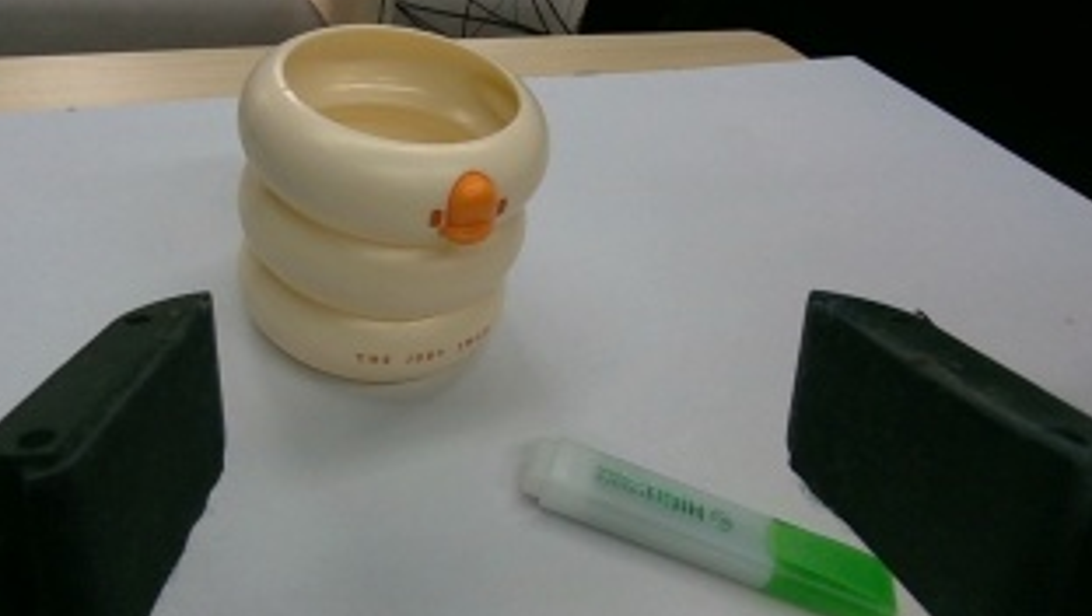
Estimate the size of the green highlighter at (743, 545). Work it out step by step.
True span ≈ 12.1 cm
Edges: (525, 462), (894, 603)
Span in pixels = √((894 − 525)² + (603 − 462)²) = 395 px
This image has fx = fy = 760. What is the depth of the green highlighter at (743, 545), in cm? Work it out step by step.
Depth = focal length × true span ÷ span in pixels = 760 × 12.1 ÷ 395 = 23.3 cm
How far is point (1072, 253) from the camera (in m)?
0.451
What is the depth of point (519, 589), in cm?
22.8
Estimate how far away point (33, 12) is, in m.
1.857
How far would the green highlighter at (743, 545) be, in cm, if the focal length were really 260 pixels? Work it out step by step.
Depth = focal length × true span ÷ span in pixels = 260 × 12.1 ÷ 395 = 8.0 cm
